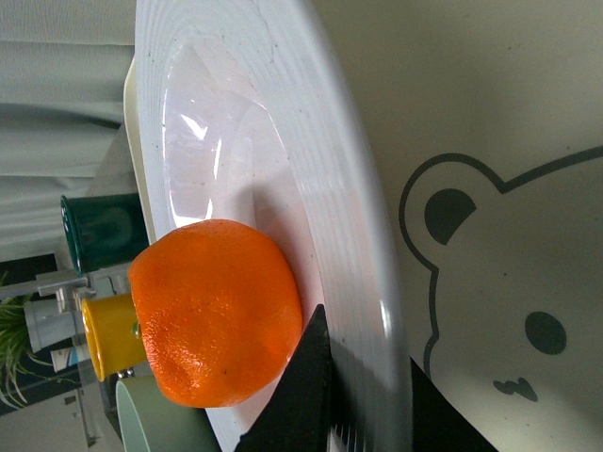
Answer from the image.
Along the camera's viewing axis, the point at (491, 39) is 8.7 cm out.
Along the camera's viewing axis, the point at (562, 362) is 8.8 cm out.
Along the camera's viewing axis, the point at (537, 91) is 8.2 cm out.
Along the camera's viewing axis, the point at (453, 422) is 6.2 cm out.
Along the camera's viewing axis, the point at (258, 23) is 7.2 cm out.
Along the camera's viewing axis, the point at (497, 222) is 9.4 cm out.
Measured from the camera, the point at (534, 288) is 9.0 cm away.
